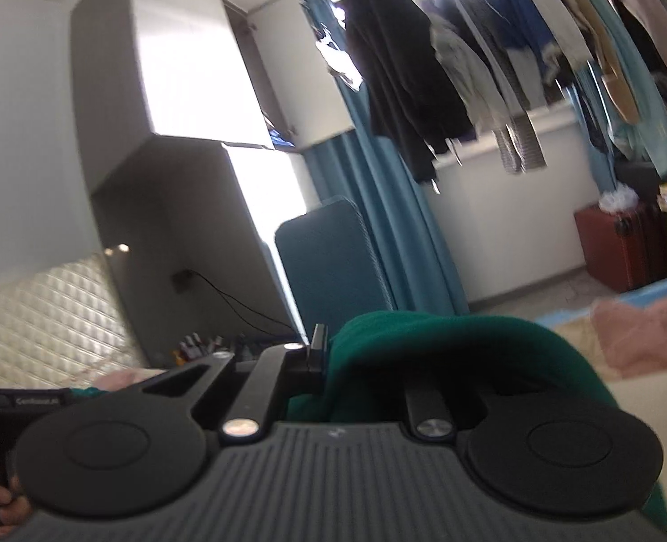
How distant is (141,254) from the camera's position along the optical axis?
1.284m

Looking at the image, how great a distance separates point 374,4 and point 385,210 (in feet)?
3.937

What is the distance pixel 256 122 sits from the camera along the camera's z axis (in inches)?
58.55

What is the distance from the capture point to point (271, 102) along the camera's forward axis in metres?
1.798

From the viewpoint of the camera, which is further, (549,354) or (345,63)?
(345,63)

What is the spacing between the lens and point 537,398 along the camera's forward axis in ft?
0.197

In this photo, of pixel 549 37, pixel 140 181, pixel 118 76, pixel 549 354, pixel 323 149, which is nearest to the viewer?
pixel 549 354

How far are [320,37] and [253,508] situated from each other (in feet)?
6.471

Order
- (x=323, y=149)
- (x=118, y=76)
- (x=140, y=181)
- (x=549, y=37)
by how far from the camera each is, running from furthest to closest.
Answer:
1. (x=323, y=149)
2. (x=140, y=181)
3. (x=118, y=76)
4. (x=549, y=37)

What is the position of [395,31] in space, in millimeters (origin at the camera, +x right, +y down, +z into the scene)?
(178, -695, 778)

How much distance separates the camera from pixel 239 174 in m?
1.281

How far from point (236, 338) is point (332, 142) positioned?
4.141 ft

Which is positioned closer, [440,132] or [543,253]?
[440,132]

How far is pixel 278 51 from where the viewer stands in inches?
70.31

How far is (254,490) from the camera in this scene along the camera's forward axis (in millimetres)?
43

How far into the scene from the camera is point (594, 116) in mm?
809

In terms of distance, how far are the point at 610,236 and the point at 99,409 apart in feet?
5.884

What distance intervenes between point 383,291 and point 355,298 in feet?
0.355

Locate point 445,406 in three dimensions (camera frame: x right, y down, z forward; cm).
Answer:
(2.4, 2.9, 6.5)

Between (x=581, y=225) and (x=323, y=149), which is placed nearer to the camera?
(x=581, y=225)

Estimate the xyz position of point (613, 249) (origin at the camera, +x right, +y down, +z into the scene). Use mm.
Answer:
(1351, -92, 1189)

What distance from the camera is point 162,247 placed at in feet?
4.600

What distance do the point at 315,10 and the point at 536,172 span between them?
159.9 cm
